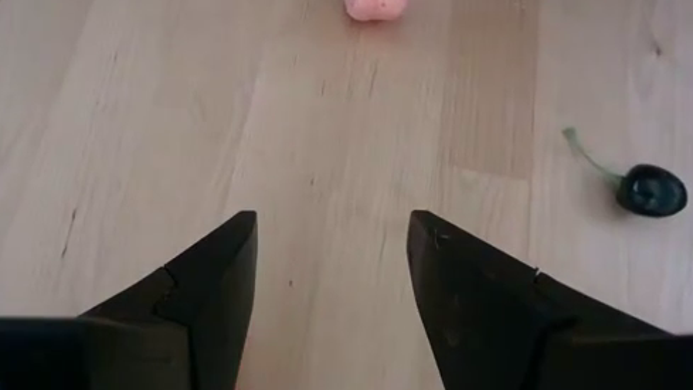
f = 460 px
Query: If you stood where the camera is, facing the same way, which way, left or right, would you turn your head to look straight at the dark cherry at (651, 193)?
[a] right [b] left
Result: a
Query: If someone wants to set a spoon beside the dark cherry at (651, 193) on the side opposite the gripper, which side, left or right, in the camera's view should they use?
[a] right [b] left
Result: a
